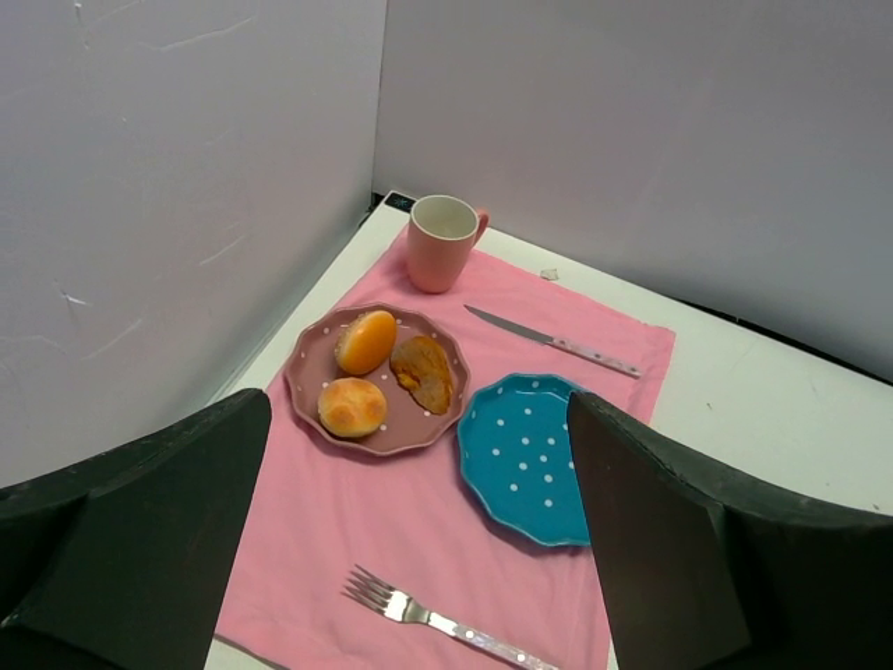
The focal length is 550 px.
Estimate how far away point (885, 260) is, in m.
0.680
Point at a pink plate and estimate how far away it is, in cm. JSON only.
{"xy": [410, 426], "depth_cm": 56.8}
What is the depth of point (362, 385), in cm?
54.9
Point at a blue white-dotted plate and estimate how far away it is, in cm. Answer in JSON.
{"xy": [516, 461], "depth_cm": 56.6}
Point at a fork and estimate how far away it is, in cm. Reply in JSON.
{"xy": [367, 589], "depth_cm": 46.7}
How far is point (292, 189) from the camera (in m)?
0.602
